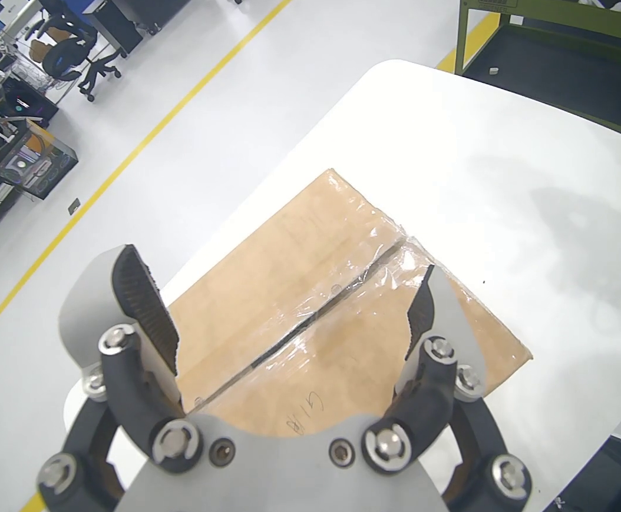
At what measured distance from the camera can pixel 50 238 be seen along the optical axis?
184.7 cm

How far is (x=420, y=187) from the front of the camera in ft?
1.48

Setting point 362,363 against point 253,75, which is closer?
point 362,363

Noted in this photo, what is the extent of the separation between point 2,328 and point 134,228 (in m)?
1.25

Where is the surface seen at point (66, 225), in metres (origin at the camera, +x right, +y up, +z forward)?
(-1.766, 0.220, 1.838)

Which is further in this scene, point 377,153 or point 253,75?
point 253,75

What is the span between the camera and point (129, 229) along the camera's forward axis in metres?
1.60

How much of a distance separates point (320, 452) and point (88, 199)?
2469 mm

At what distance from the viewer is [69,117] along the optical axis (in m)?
2.60

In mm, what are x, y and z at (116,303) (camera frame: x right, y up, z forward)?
(-62, -15, 84)

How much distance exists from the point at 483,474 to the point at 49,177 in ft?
9.94

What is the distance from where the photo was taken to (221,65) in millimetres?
1998

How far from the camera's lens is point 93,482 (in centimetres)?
5.9

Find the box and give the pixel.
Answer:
[284, 272]

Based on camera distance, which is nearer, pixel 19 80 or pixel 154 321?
pixel 154 321

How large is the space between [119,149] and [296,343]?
2437 millimetres

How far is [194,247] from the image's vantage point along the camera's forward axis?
1.39m

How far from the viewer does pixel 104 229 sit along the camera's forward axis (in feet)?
5.52
